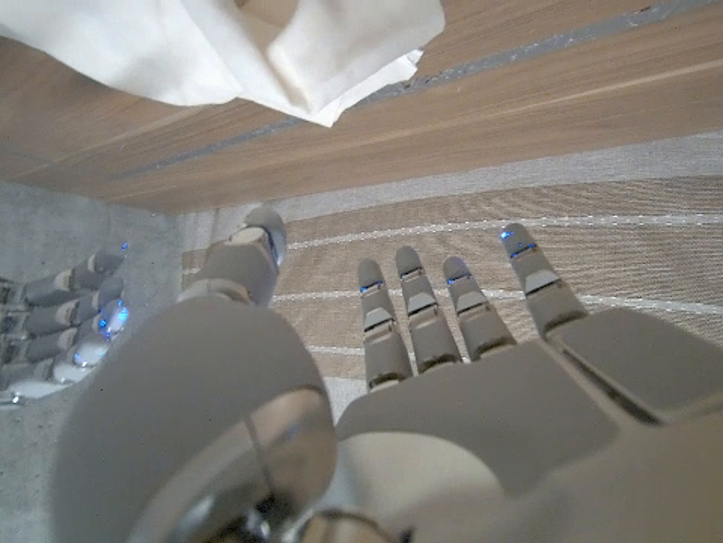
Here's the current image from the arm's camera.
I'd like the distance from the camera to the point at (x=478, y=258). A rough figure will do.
The camera is 57 cm from the point at (x=478, y=258).
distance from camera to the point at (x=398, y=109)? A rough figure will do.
40 cm from the camera.
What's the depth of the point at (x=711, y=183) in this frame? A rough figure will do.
About 42 cm.
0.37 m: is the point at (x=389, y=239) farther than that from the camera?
yes
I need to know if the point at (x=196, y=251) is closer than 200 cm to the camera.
yes
